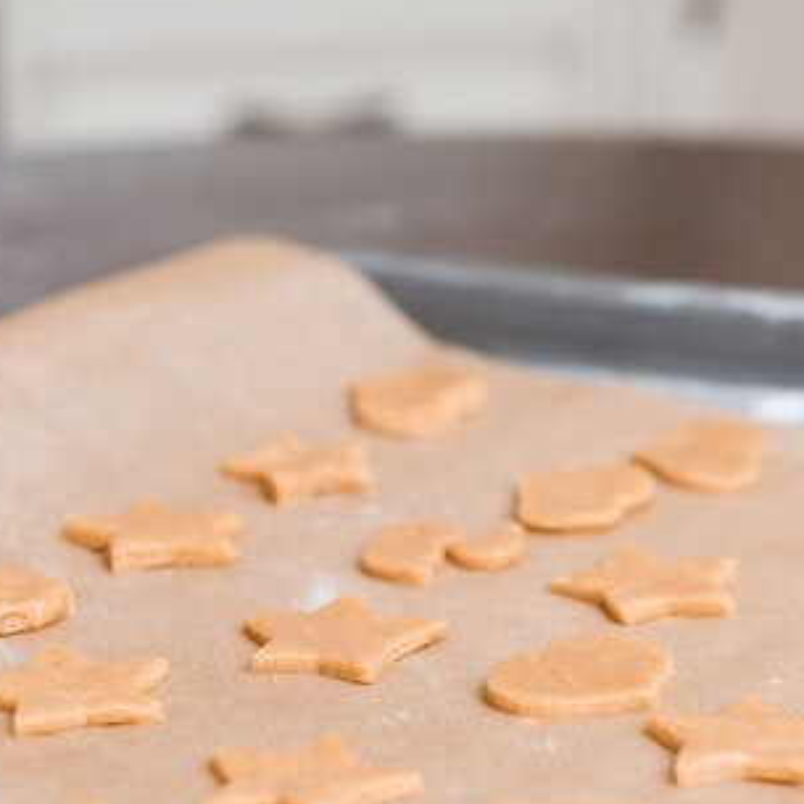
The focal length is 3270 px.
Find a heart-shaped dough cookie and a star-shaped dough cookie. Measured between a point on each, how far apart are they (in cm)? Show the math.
Heart-shaped dough cookie: pixel (581, 678), depth ≈ 84.1 cm
Star-shaped dough cookie: pixel (301, 786), depth ≈ 77.6 cm
Offset in the image plane ≈ 7.4 cm
Depth offset = 84.1 - 77.6 = 6.5 cm
Straight-line distance = √(offset in the image plane² + depth offset²) = √(7.4² + 6.5²) = 9.8 cm
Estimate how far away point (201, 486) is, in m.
1.012
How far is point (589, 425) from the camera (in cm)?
106.7
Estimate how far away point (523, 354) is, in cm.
115.7
